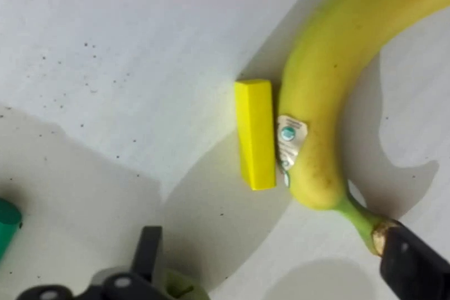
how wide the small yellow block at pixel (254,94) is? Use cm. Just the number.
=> 2.1
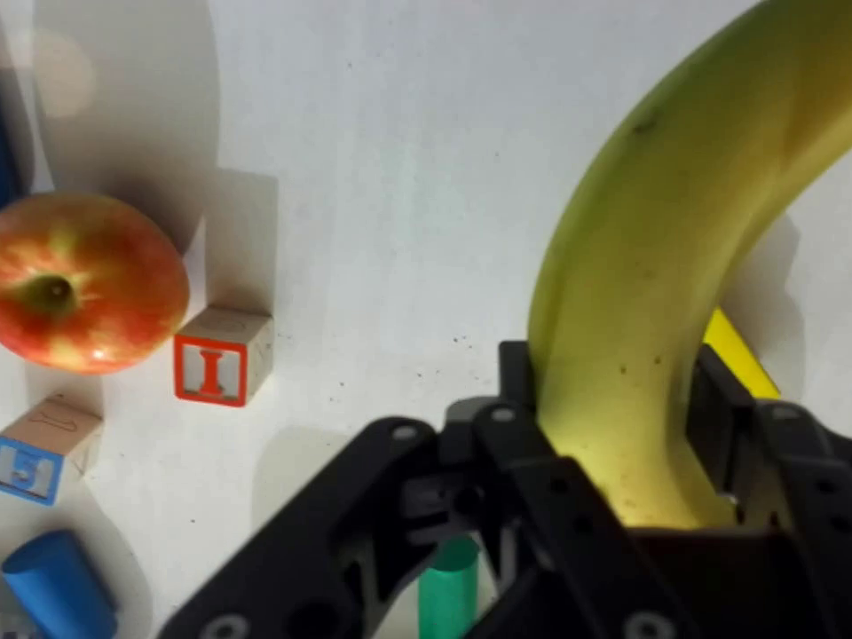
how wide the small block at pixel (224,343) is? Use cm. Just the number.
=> 4.1
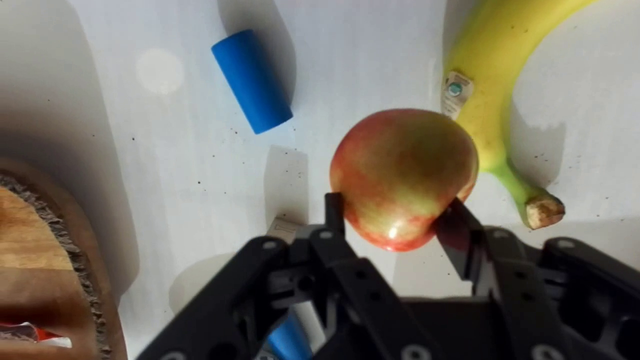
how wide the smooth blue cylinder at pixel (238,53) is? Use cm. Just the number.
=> 2.9
